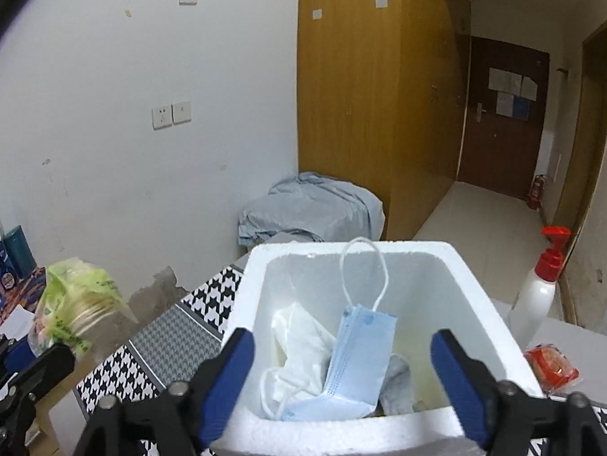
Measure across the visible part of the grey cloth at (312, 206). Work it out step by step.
True size ≈ 68.5 cm
Endpoints: (243, 210), (381, 204)
Apparent size = √((381 - 243)² + (210 - 204)²) = 138 px
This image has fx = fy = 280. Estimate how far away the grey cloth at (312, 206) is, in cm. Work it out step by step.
Depth = focal length × true size / apparent size = 280 × 68.5 / 138 = 139.0 cm
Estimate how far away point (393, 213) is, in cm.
150.3
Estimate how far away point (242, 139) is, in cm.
115.2
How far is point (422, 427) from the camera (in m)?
0.104
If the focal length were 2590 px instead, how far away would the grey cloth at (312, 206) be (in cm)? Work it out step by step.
Depth = focal length × true size / apparent size = 2590 × 68.5 / 138 = 1285.6 cm
